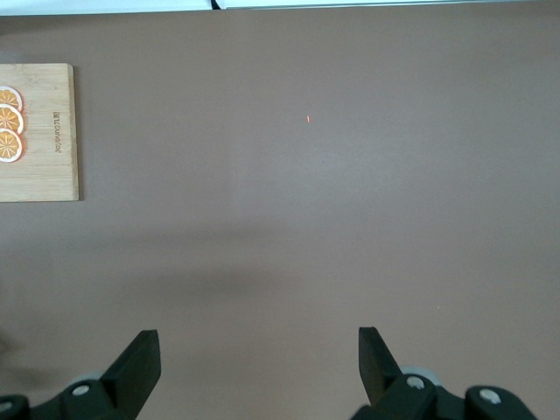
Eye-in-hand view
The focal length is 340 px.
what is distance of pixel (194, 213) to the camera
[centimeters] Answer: 60.0
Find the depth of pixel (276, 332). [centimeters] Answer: 60.9
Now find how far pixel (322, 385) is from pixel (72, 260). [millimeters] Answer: 507
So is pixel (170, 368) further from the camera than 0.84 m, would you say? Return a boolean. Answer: False
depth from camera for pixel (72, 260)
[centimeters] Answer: 60.6
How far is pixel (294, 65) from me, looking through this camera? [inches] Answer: 23.1
